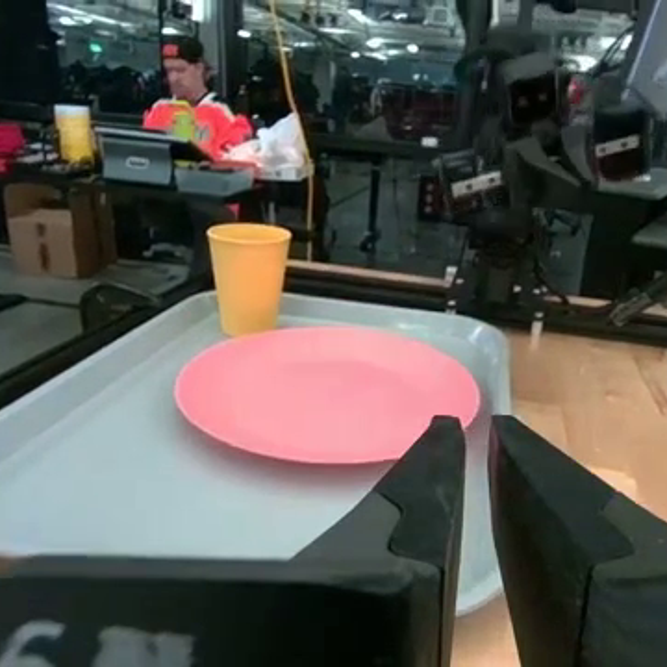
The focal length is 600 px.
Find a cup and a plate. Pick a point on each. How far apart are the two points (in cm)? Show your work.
Cup: pixel (247, 278), depth ≈ 58.1 cm
Plate: pixel (325, 393), depth ≈ 51.5 cm
Gap across the image ≈ 13.6 cm
Depth gap = 58.1 − 51.5 = 6.6 cm
Straight-line distance = √(gap across the image² + depth gap²) = √(13.6² + 6.6²) = 15.1 cm
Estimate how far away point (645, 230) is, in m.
1.135
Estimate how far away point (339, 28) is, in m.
3.496
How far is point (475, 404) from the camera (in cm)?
48.5
